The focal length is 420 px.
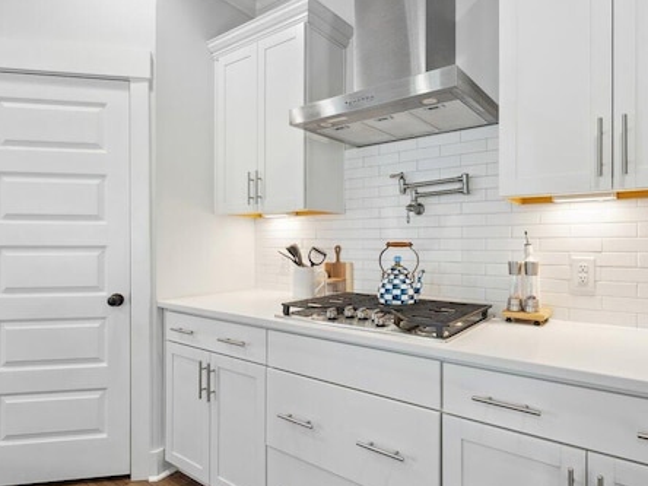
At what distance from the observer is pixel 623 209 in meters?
1.55

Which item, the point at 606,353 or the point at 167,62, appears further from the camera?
the point at 167,62

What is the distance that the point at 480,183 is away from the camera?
1955mm

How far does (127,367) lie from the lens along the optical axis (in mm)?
2445

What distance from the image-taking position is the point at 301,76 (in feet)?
7.40

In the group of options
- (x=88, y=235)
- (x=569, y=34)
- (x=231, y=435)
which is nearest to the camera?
(x=569, y=34)

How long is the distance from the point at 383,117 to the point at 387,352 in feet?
3.39

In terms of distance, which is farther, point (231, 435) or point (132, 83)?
point (132, 83)

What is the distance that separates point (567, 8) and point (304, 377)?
1.67m

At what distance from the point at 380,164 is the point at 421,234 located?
0.47 m

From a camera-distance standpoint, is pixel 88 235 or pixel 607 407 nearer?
pixel 607 407

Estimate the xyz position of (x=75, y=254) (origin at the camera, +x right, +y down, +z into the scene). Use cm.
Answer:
(-131, 6, 241)

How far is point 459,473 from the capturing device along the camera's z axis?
4.27 feet

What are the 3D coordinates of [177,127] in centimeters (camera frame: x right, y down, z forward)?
(-84, -68, 259)

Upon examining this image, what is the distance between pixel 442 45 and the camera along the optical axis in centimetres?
191

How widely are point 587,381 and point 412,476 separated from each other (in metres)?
0.68

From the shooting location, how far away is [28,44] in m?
2.35

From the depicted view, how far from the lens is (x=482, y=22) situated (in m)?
2.00

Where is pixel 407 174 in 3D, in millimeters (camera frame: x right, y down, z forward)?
(456, -365, 2214)

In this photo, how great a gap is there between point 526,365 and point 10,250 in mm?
2524

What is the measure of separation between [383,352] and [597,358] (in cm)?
67

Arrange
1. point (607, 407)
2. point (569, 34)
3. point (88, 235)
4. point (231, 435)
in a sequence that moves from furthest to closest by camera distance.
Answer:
point (88, 235), point (231, 435), point (569, 34), point (607, 407)

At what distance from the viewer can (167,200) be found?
2532 mm
